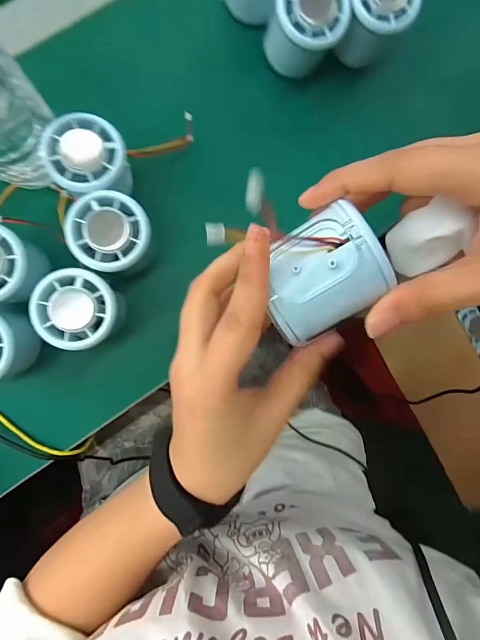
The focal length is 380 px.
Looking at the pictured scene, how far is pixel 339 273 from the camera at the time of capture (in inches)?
6.71

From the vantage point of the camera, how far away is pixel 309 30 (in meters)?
0.286

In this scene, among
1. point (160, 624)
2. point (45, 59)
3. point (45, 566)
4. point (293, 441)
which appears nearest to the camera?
point (160, 624)

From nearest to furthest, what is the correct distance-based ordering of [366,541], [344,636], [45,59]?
[344,636] < [366,541] < [45,59]

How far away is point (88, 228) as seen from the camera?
270mm

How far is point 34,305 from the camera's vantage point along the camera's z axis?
265 mm

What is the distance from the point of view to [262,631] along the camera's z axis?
0.215 m

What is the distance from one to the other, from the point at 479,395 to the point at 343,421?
0.170 meters

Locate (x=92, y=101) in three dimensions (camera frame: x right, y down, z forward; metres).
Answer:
(-0.138, -0.204, 0.355)

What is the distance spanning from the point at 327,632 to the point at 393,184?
222 millimetres

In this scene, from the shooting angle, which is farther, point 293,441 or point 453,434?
point 453,434

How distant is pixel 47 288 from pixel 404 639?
0.294m

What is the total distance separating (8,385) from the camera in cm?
32.8

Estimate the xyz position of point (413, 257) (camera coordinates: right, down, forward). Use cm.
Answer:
(8.5, -3.0, 18.4)

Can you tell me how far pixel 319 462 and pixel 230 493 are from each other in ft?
0.765

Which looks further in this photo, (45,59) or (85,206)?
(45,59)

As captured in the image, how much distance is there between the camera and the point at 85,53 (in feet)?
1.113

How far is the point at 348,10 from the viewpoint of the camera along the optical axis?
0.288 meters

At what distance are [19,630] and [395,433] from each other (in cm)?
44.9

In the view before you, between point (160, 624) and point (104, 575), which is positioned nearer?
point (160, 624)

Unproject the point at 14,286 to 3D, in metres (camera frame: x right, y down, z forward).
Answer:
(-0.157, -0.023, 0.264)

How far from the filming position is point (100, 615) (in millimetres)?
261

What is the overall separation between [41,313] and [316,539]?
246mm
